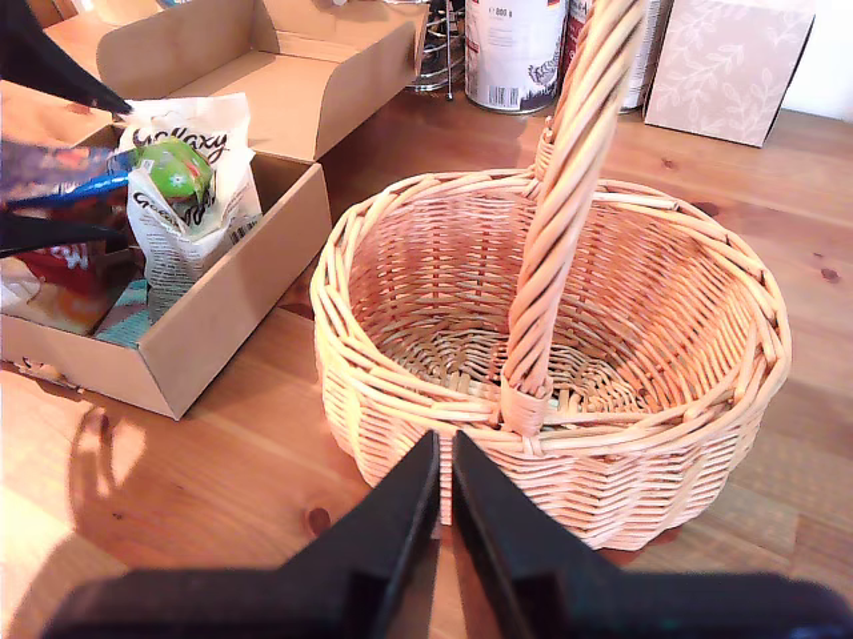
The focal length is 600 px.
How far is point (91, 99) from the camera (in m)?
0.359
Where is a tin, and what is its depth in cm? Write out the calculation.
Location: (513, 47)
Edges: (465, 57), (559, 57)
Size in the image = 559 − 465 = 94 px
Real size ≈ 9.4 cm
Distance = focal length × real size ÷ size in the image = 600 × 9.4 ÷ 94 = 60.0 cm
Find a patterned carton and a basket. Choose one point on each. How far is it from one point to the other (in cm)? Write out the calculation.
Patterned carton: pixel (727, 60), depth ≈ 53.7 cm
Basket: pixel (399, 266), depth ≈ 36.2 cm
Offset across the image ≈ 34.4 cm
Depth offset = 53.7 − 36.2 = 17.5 cm
Straight-line distance = √(offset across the image² + depth offset²) = √(34.4² + 17.5²) = 38.6 cm
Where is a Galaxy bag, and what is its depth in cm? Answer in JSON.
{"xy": [181, 256], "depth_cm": 38.7}
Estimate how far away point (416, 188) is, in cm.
33.5
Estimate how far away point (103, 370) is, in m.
0.356
